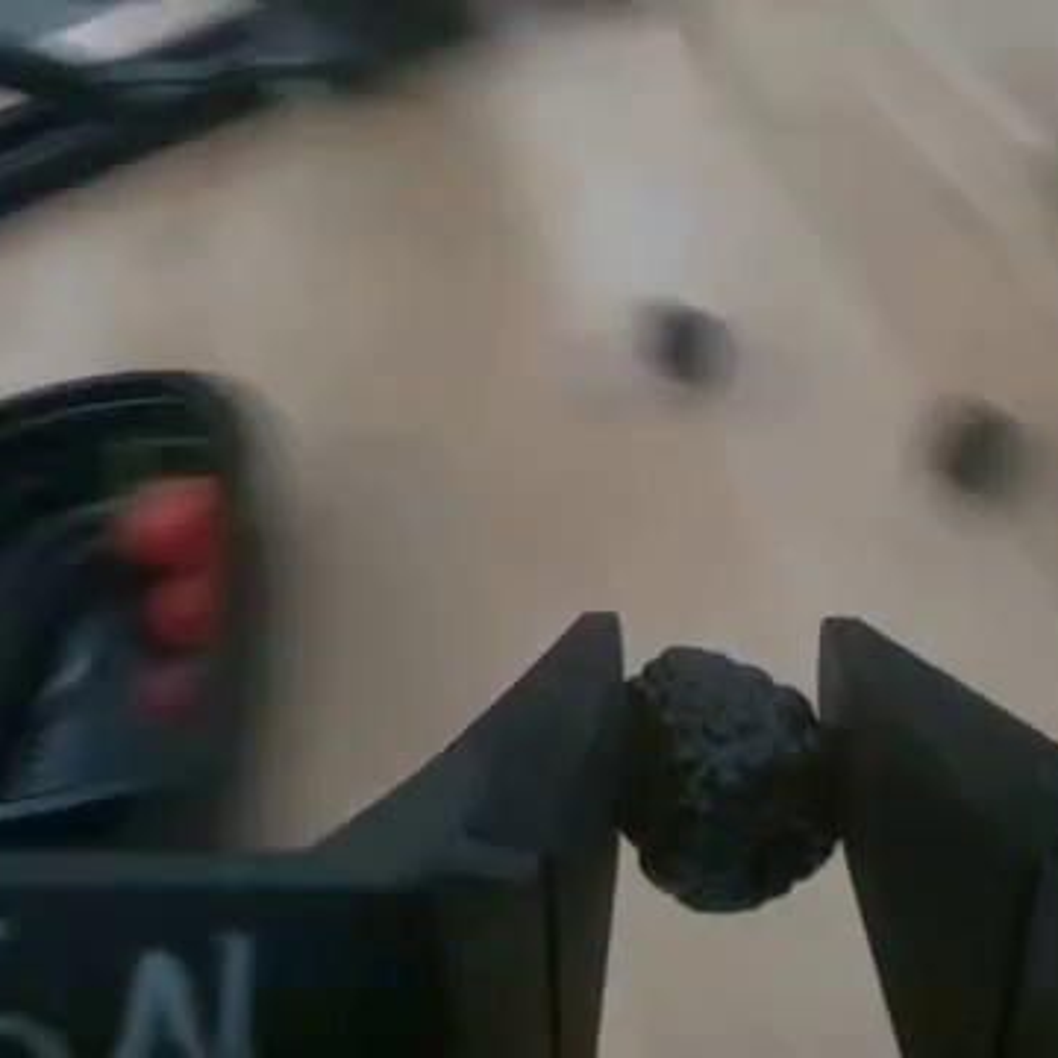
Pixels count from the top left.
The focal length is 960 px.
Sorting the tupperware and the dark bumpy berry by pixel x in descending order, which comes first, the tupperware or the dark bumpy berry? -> the dark bumpy berry
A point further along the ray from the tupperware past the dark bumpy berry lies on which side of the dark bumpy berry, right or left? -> right
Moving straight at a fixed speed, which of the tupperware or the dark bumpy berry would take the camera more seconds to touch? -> the tupperware
